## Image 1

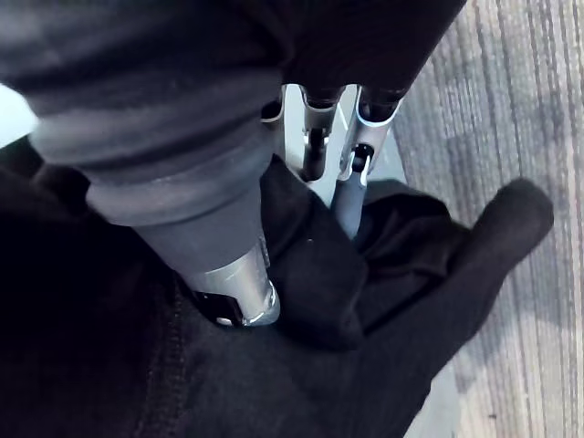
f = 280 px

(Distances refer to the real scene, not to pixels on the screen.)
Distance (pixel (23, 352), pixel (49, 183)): 4 cm.
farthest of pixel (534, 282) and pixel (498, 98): Pixel (534, 282).
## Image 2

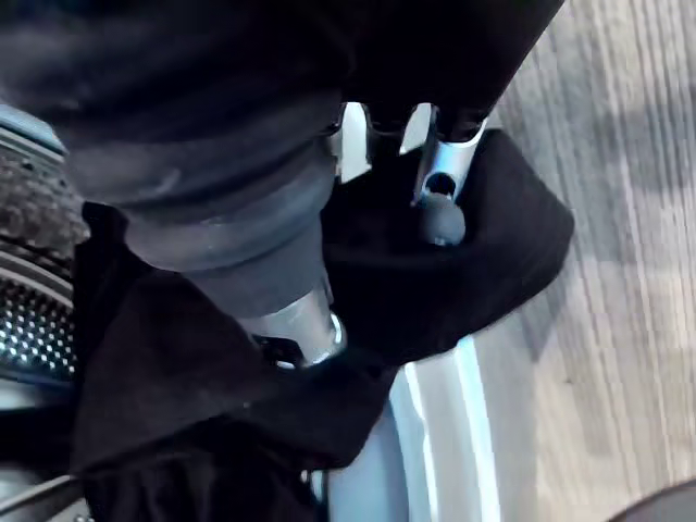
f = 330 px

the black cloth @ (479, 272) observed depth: 11 cm.
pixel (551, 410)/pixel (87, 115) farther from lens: Pixel (551, 410).
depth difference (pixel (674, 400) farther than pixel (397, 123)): 25 cm.
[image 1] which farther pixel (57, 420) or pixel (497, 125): Pixel (497, 125).
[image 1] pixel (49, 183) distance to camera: 6 cm.
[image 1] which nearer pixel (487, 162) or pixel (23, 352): Pixel (23, 352).
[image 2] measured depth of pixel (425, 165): 10 cm.
